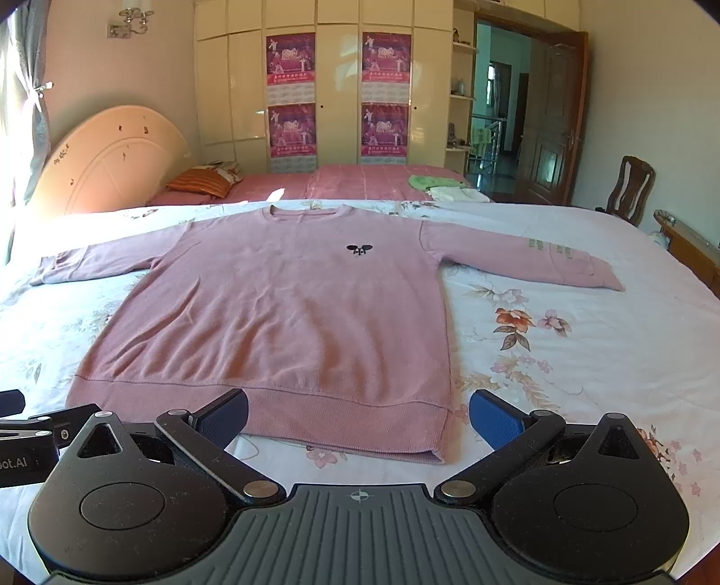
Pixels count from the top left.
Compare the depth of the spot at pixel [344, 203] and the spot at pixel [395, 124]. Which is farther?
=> spot at pixel [395, 124]
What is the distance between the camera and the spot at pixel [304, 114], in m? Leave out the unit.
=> 2.16
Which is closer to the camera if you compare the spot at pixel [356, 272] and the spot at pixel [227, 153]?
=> spot at pixel [356, 272]
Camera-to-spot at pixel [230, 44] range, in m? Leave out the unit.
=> 1.73
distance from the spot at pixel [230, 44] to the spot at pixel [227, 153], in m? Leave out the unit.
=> 0.90
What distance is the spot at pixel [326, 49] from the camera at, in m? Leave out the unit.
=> 1.86
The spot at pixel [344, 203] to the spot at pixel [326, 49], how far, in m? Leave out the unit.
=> 2.13
